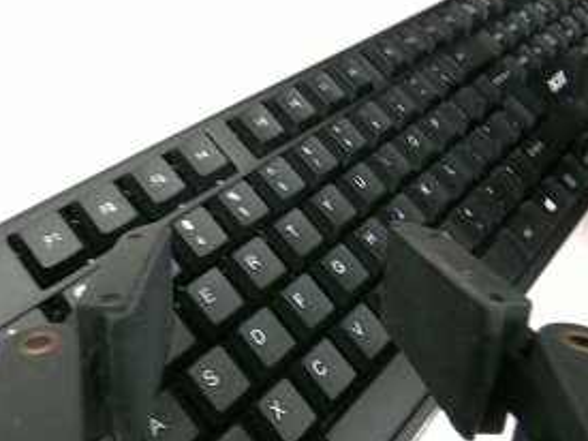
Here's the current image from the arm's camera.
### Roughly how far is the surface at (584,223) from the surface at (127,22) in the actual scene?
Around 24.5 cm.

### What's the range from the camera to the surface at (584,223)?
It's 25.1 cm away.

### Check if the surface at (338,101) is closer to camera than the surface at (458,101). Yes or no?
Yes

